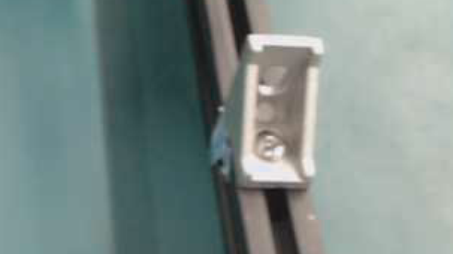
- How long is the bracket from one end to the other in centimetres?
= 3.8
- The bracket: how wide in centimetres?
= 2.6
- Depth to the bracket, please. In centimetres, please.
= 25.2
